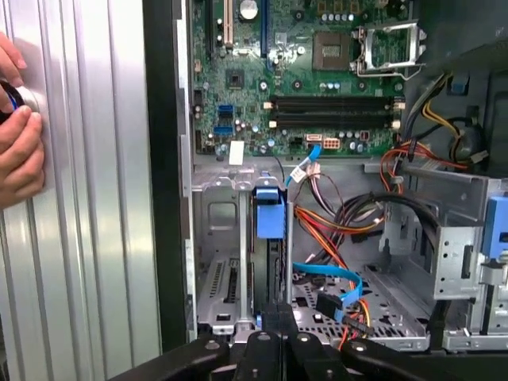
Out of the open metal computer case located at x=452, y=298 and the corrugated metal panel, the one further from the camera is the corrugated metal panel.
